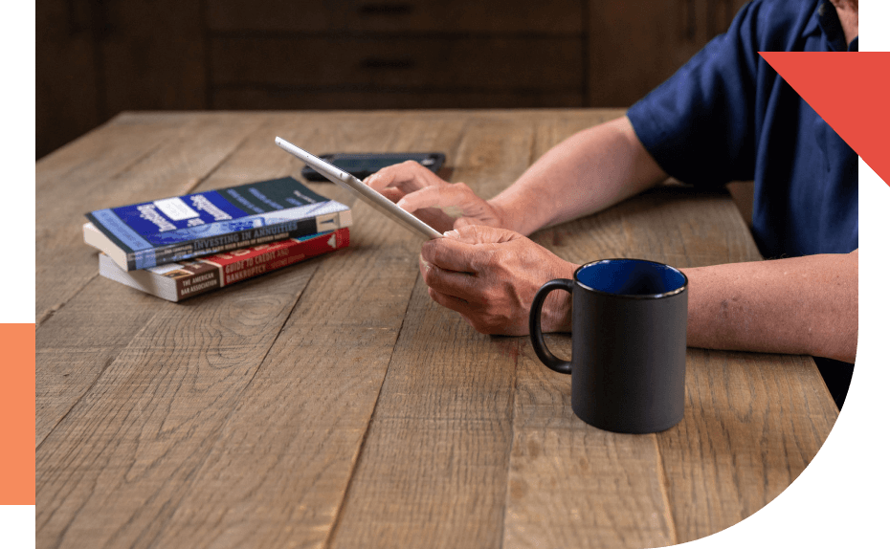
The estimated width of the black mug is 4 inches.
Judging from the image, the blue book at pixel (211, 223) is about 9 inches long.
The estimated length of the smartphone is 6 inches.
The smartphone lies at roughly 54 inches from the camera.
